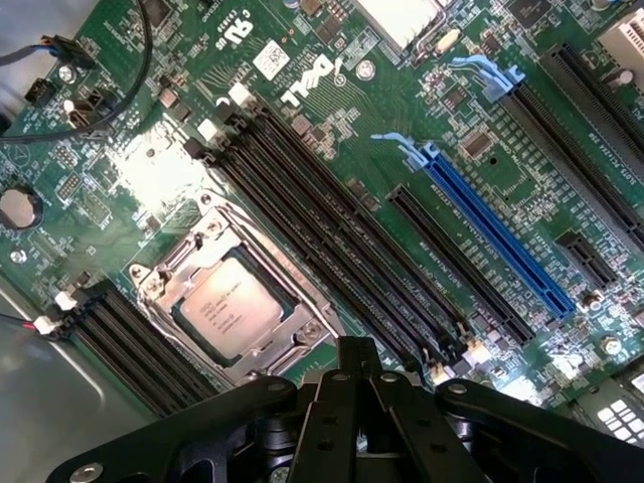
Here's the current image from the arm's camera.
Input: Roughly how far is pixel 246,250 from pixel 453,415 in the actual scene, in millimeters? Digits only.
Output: 120
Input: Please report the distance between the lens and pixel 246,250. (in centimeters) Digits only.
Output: 18.8
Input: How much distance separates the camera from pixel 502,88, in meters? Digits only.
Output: 0.148
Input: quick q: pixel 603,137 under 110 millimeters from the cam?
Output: No
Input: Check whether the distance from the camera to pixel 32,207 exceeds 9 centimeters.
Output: Yes
